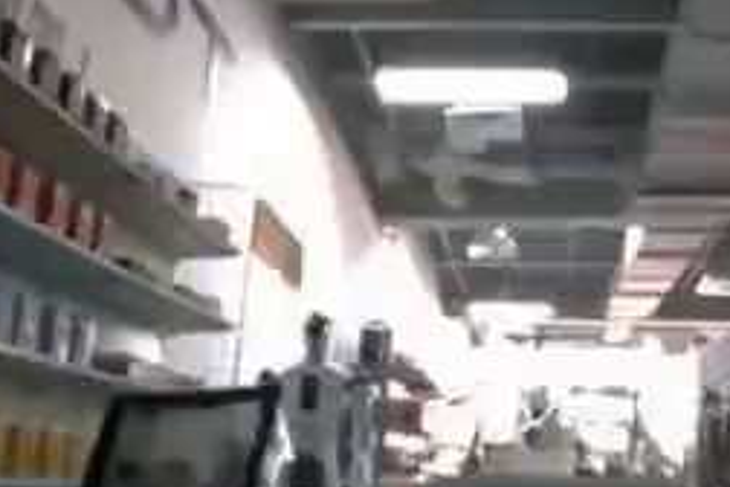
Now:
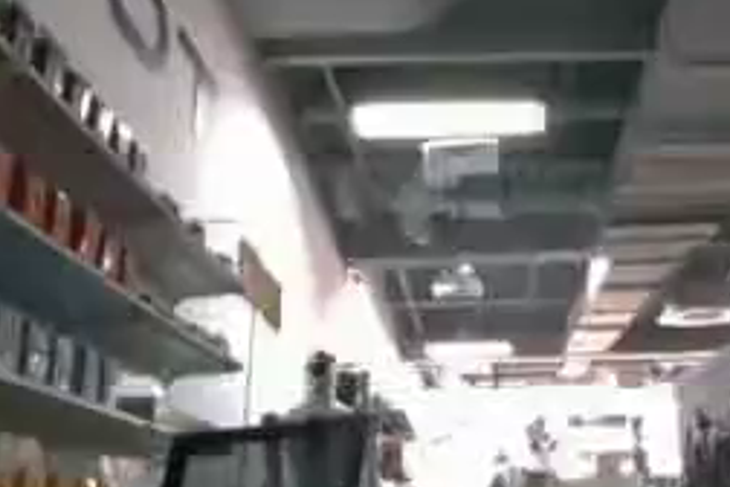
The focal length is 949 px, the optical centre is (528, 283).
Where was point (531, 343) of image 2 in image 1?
[573, 306]
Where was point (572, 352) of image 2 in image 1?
[613, 316]
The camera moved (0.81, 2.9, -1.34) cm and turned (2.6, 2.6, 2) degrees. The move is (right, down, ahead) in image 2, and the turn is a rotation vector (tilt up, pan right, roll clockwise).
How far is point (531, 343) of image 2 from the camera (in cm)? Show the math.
In image 1: (573, 306)
Lens distortion: small
With the camera's turn undone = (573, 306) rotated by (-2.6, -2.6, -2) degrees = (531, 348)
Disparity in y = 348 - 343 = 5 px, too small to triangulate
Depth ≈ 470.7 cm
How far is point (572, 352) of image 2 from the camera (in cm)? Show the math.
In image 1: (613, 316)
Lens distortion: small
With the camera's turn undone = (613, 316) rotated by (-2.6, -2.6, -2) degrees = (572, 357)
Disparity in y = 357 - 352 = 5 px, too small to triangulate
Depth ≈ 465.9 cm
